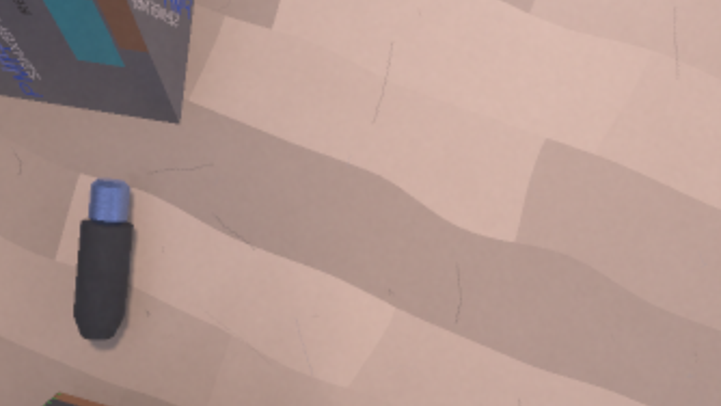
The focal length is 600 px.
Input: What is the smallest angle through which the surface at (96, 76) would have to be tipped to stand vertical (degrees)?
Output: 38°.
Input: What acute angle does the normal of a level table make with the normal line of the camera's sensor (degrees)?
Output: 10°.
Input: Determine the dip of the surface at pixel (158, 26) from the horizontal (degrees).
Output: 90°.
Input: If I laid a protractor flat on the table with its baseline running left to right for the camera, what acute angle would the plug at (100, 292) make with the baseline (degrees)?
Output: 82°.
